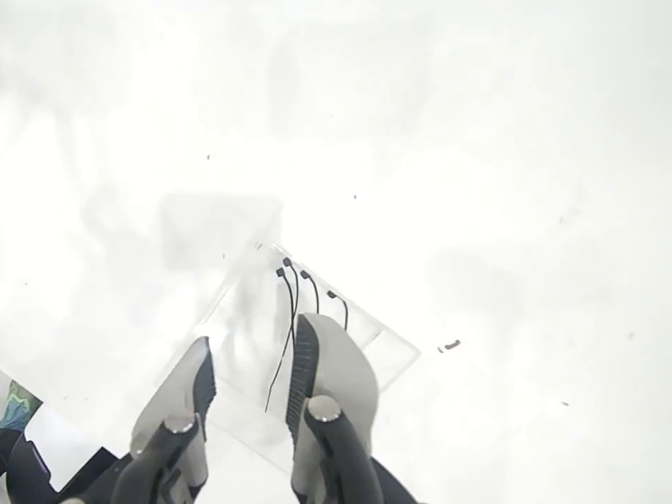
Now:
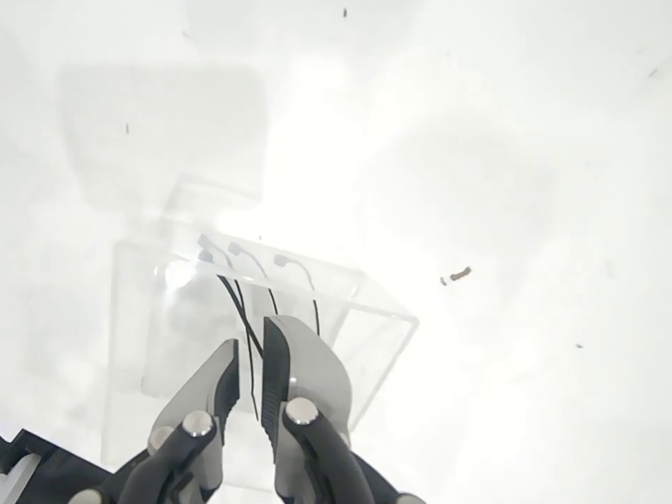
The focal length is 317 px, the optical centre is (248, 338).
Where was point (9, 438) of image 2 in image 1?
[58, 487]
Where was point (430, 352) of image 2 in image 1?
[437, 405]
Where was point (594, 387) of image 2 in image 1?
[589, 441]
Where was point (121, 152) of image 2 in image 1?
[215, 268]
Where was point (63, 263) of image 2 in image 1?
[167, 334]
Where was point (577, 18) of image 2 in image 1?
[500, 191]
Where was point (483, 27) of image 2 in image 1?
[439, 200]
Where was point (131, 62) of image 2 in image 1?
[228, 222]
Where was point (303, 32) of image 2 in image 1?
[328, 206]
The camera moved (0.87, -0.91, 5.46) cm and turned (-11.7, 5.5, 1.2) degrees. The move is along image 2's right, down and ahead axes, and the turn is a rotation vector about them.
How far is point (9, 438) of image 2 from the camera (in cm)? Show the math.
Same point in image 1: (58, 487)
Lens distortion: small
Without the rotation = (58, 487) rotated by (11.7, -5.5, -1.2) degrees = (33, 425)
Shift in x = 33 - 9 = 24 px
Pixels from centre = 33 - 248 = -215 px
Depth = (focal length × move right - pixels from centre × move ahead) / shift = (317 × 0.87 - (-215) × 5.46) / 24 = (275.79 - (-1173.9)) / 24 = 1449.69 / 24 = 60.4 cm
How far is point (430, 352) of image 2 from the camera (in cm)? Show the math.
Same point in image 1: (437, 405)
Lens distortion: small
Without the rotation = (437, 405) rotated by (11.7, -5.5, -1.2) degrees = (395, 334)
Shift in x = 395 - 430 = -35 px
Pixels from centre = 395 - 248 = 147 px
Depth = (focal length × move right - pixels from centre × move ahead) / shift = (317 × 0.87 - 147 × 5.46) / (-35) = (275.79 - 802.62) / (-35) = -526.83 / (-35) = 15.1 cm
